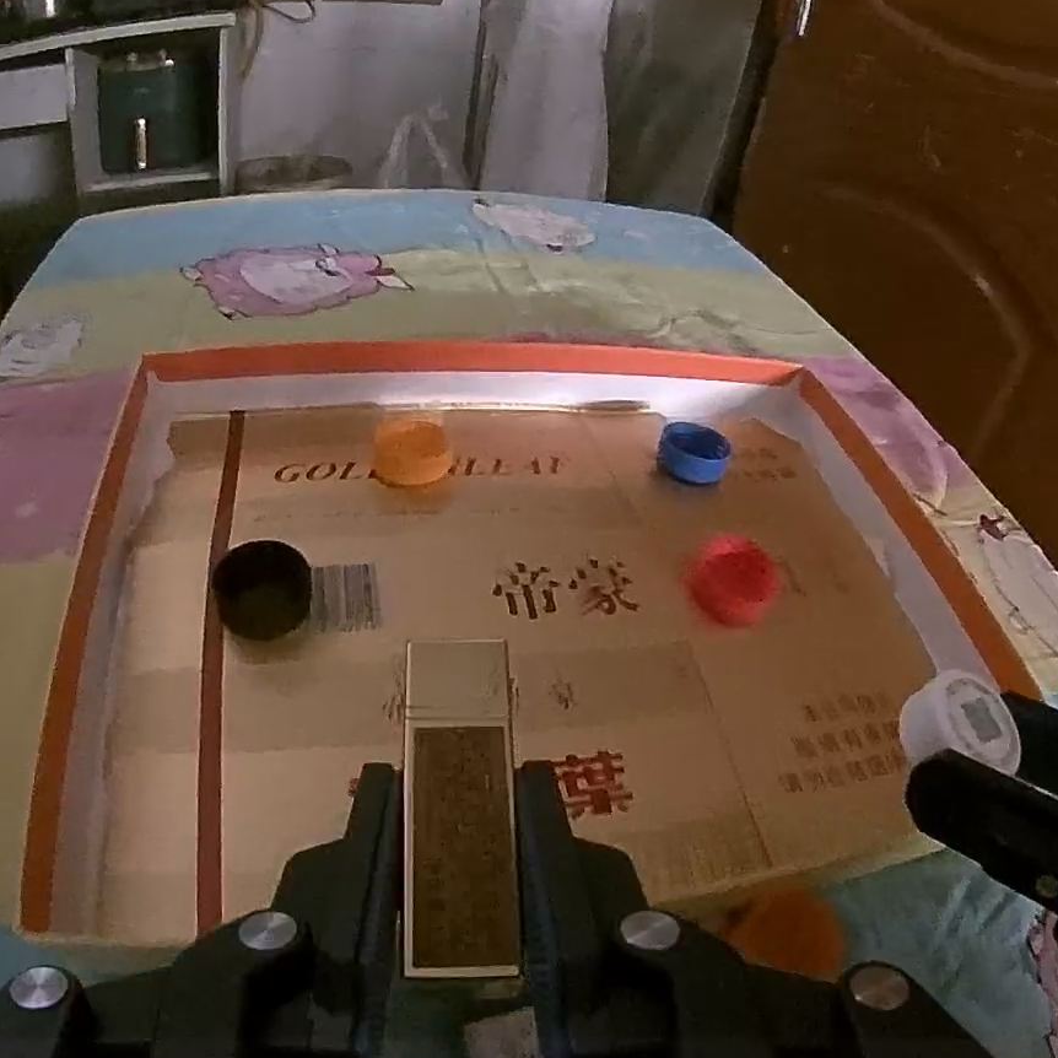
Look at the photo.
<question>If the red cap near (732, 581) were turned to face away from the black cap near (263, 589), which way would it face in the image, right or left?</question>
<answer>right</answer>
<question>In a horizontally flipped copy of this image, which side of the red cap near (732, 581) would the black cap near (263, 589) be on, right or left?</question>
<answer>right</answer>
